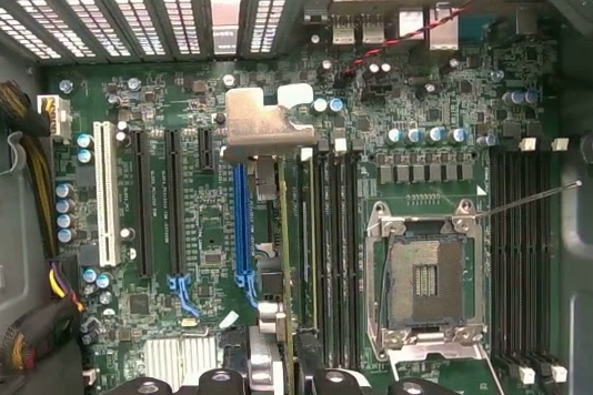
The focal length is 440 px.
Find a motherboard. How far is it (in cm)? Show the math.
Pixel: (394, 154)
Endpoints: (58, 221), (549, 230)
Apparent size = sqrt((549 - 58)^2 + (230 - 221)^2) = 491 px
Real size ≈ 30.9 cm
Depth = focal length * real size / apparent size = 440 * 30.9 / 491 = 27.7 cm
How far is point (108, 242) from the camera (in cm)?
26.0
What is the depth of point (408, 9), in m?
0.246
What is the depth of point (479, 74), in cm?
27.7
